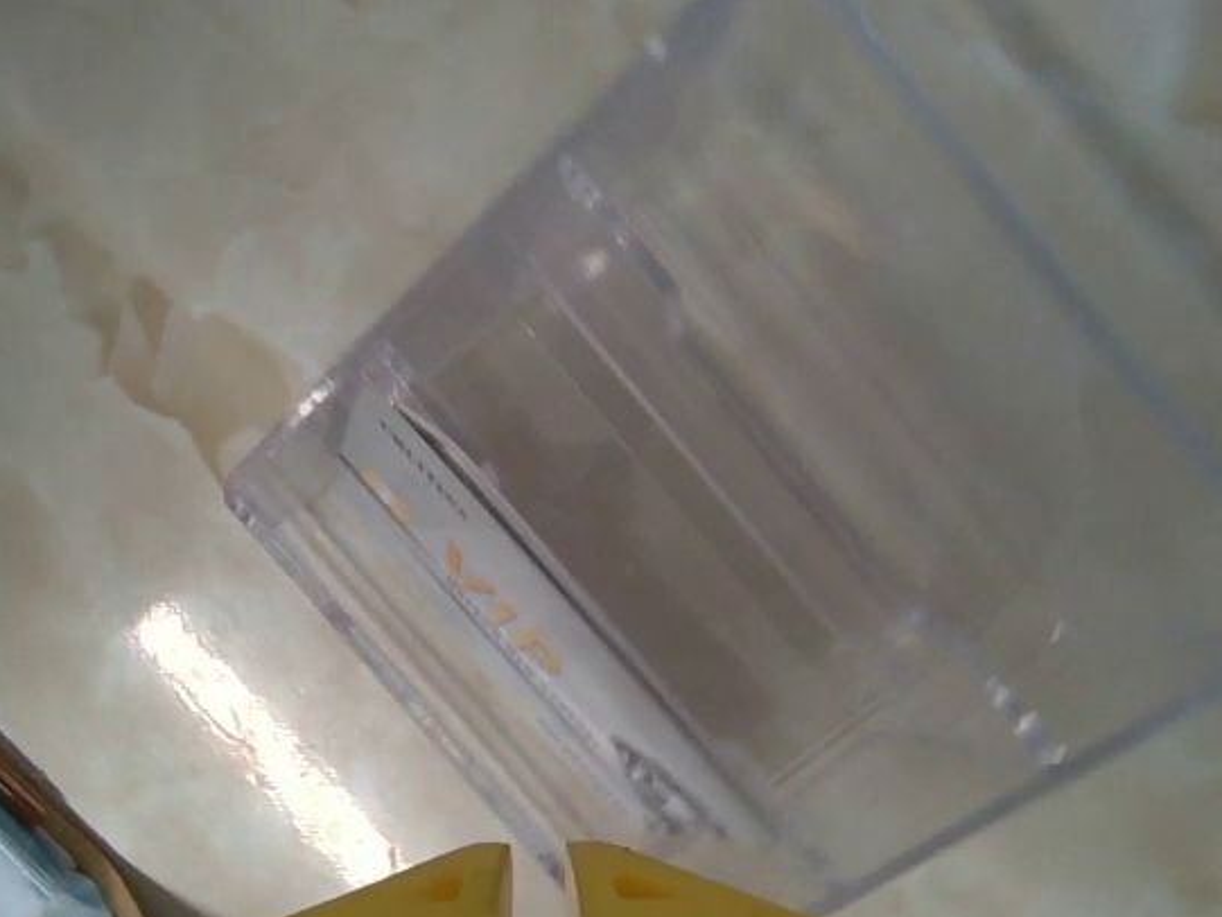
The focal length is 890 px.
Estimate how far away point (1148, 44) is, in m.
0.150
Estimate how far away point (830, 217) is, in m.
0.159
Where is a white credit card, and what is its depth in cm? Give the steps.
Location: (613, 730)
Edge pixels: (351, 411), (700, 835)
Span in pixels = sqrt((700 - 351)**2 + (835 - 411)**2) = 549 px
True span ~ 10.8 cm
Distance from the camera = focal length * true span / span in pixels = 890 * 10.8 / 549 = 17.5 cm
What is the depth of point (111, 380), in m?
0.177
